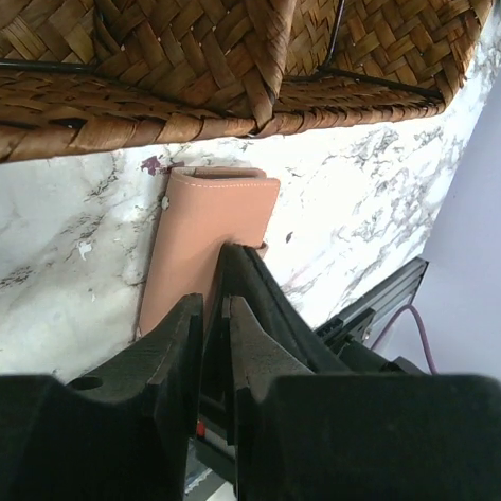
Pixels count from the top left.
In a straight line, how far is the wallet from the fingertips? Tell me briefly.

Straight-line range from the fingertips to the wallet: 6.6 centimeters.

